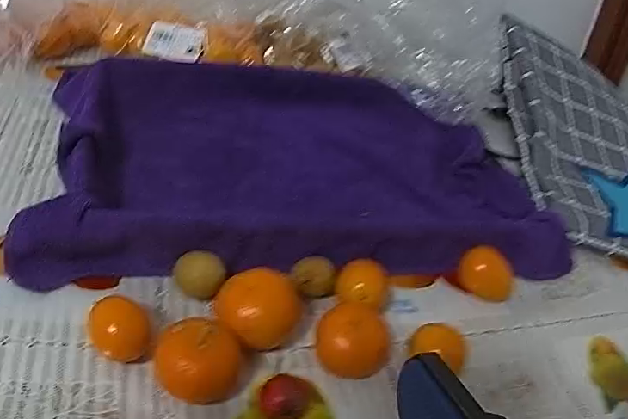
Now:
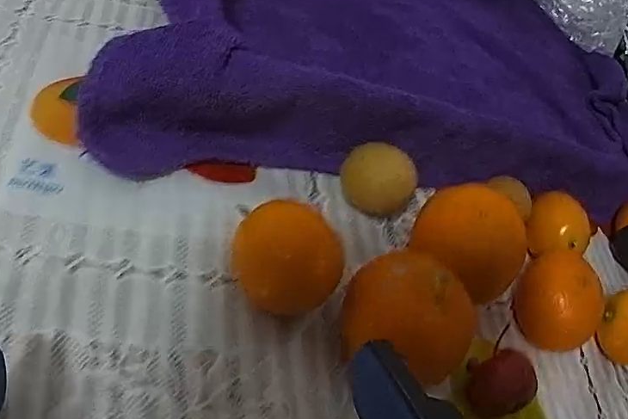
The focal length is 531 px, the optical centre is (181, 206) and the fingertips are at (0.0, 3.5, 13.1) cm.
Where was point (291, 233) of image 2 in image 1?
[115, 315]
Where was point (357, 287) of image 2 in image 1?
[158, 342]
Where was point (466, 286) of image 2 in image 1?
[239, 337]
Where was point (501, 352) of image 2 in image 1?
[274, 378]
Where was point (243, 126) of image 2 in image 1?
[105, 253]
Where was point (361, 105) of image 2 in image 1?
[171, 232]
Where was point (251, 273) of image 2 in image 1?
[97, 340]
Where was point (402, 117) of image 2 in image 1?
[204, 233]
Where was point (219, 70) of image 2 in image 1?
[77, 223]
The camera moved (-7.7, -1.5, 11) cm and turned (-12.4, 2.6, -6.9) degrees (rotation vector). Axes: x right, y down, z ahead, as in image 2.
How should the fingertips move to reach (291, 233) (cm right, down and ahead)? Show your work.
Same point in image 1: (115, 315)
Lens distortion: small
With the camera's turn undone = (115, 315) rotated by (12.4, -2.6, 6.9) degrees = (86, 189)
Disparity in x = 86 - 291 = -205 px
Pixels from centre = 86 - 181 = -95 px
Depth = (focal length * move right - pixels from centre * move ahead) / disparity = (531 * (-7.7) - (-95) * 11) / (-205) = (-4088.7 - (-1045)) / (-205) = -3043.7 / (-205) = 14.8 cm
Right of the camera = (x - centre x) * depth / focal length = (291 - 181) * 14.8 / 531 = 3.1 cm
Down from the camera = (y - centre y) * depth / focal length = (233 - 206) * 14.8 / 531 = 0.8 cm
From the fingertips = (right, down, depth) - fingertips = (3.1, 0.8, 14.8) - (0.0, 3.5, 13.1) = (3.1, -2.7, 1.7) cm
Between the fingers? no
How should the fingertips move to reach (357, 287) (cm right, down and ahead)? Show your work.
Same point in image 1: (158, 342)
Lens distortion: small
With the camera's turn undone = (158, 342) rotated by (12.4, -2.6, 6.9) degrees = (126, 220)
Disparity in x = 126 - 357 = -231 px
Pixels from centre = 126 - 181 = -55 px
Depth = (focal length * move right - pixels from centre * move ahead) / disparity = (531 * (-7.7) - (-55) * 11) / (-231) = (-4088.7 - (-605)) / (-231) = -3483.7 / (-231) = 15.1 cm
Right of the camera ≈ 5.3 cm
Down from the camera ≈ 2.4 cm
From the fingertips = (right, down, depth) - fingertips = (5.3, 2.4, 15.1) - (0.0, 3.5, 13.1) = (5.3, -1.1, 2.0) cm
Between the fingers? no
